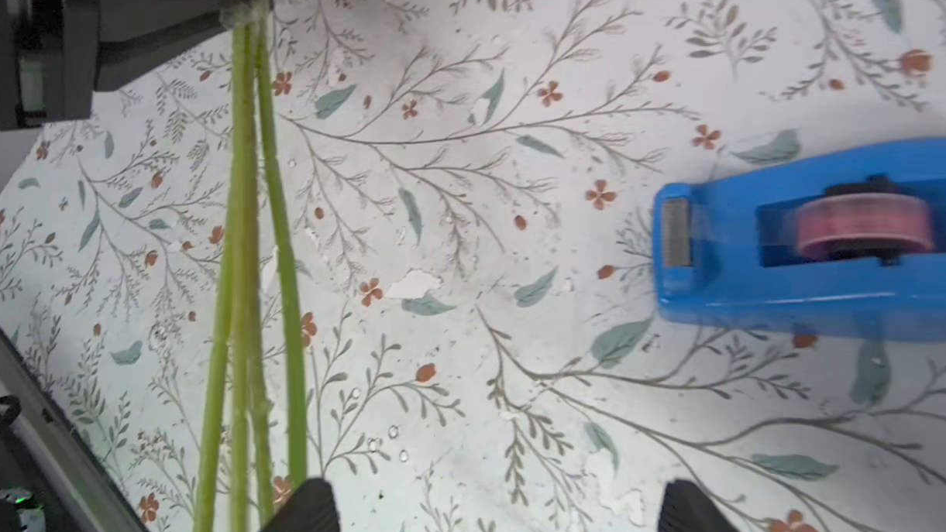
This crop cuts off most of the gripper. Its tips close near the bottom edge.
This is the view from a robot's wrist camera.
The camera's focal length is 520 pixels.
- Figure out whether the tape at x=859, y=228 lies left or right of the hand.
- It's right for the tape at x=859, y=228.
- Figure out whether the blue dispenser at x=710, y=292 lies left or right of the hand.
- It's right for the blue dispenser at x=710, y=292.
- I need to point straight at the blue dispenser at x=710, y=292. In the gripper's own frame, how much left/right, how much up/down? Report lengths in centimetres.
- You'd move 8.0 centimetres right and 2.4 centimetres down.
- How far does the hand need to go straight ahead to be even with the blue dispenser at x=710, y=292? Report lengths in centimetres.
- 10.3 centimetres forward.
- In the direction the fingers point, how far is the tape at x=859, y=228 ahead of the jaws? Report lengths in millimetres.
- 86 millimetres in the pointing direction.
